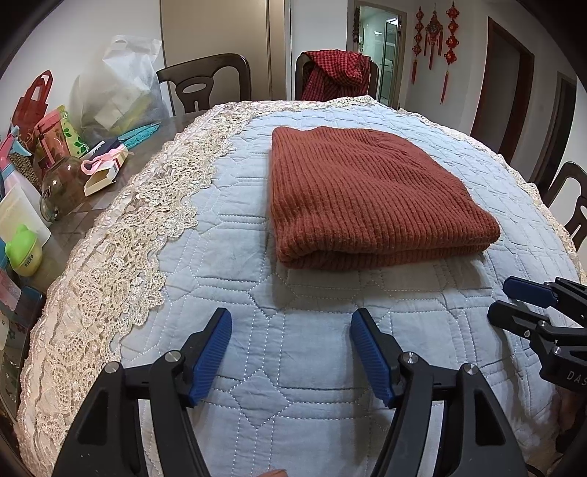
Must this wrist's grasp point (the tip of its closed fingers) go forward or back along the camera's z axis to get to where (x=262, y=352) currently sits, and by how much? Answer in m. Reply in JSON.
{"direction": "back", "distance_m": 0.022}

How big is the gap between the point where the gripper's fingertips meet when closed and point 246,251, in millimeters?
51

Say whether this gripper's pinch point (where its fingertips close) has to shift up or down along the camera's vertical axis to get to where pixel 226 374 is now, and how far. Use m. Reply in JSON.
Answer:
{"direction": "down", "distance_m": 0.027}

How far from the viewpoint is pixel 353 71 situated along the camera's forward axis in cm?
70.4

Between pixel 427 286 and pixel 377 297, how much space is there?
0.04 meters

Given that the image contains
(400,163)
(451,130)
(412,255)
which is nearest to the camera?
(412,255)

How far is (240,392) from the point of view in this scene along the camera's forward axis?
9.3cm

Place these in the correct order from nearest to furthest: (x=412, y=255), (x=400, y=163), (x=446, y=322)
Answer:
(x=446, y=322) → (x=412, y=255) → (x=400, y=163)

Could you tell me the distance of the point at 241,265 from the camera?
145 millimetres

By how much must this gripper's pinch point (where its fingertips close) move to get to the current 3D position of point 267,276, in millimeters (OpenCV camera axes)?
(-14, -20, 9)

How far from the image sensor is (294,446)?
0.07m

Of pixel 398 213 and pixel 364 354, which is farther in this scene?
pixel 398 213

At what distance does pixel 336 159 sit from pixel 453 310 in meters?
0.14

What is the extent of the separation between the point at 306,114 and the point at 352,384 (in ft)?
1.41

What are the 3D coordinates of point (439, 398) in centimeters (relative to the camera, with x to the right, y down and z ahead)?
(5.6, 5.4, 5.7)

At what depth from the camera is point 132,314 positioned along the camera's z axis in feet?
0.39

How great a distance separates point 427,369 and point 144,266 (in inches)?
7.17

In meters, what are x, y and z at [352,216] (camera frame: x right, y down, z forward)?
(0.035, -0.020, 0.123)

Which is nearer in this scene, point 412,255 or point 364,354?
point 364,354

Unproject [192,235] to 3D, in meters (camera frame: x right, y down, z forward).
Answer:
(-0.076, -0.014, 0.164)

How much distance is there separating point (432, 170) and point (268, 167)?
0.542 feet

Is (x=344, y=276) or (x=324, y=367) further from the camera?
(x=344, y=276)

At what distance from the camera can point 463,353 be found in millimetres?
98

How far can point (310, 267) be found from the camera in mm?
138

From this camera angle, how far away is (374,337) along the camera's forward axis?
0.09 metres

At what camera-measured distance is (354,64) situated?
693 mm

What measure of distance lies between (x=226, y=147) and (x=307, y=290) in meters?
0.23
